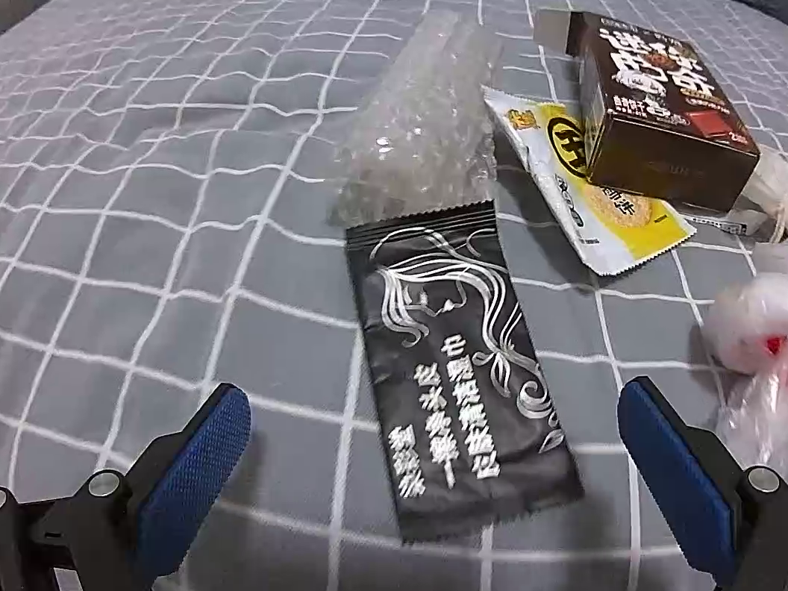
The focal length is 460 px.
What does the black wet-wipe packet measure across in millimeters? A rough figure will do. 57 mm
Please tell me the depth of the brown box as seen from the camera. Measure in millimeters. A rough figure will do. 193 mm
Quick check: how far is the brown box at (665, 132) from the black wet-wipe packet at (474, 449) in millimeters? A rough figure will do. 166 mm
